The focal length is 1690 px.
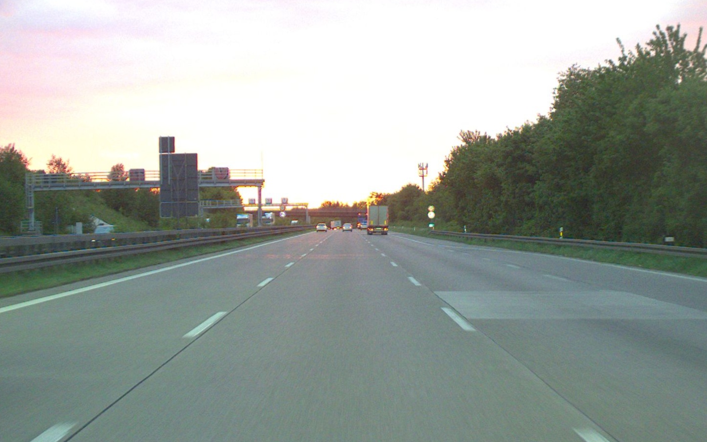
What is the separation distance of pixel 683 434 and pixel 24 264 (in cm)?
2569

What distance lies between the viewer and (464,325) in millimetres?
23798

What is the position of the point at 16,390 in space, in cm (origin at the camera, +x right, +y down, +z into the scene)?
(-290, 145, 1457)

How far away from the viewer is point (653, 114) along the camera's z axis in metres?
79.3

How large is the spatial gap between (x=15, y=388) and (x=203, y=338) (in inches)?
241

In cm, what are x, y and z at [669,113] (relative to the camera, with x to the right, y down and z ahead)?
(1331, -448, 7120)

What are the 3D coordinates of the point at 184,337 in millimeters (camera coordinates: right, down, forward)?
(-2090, 1432, 20947)

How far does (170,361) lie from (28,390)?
2.97m

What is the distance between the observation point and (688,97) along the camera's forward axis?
70600 millimetres

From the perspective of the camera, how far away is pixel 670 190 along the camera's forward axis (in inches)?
2866

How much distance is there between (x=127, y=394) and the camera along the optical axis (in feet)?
47.4

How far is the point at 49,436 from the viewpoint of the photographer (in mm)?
11644

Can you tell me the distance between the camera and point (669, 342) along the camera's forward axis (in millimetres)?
20467

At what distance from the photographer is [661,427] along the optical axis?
40.3 feet

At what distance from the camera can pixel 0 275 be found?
114 feet
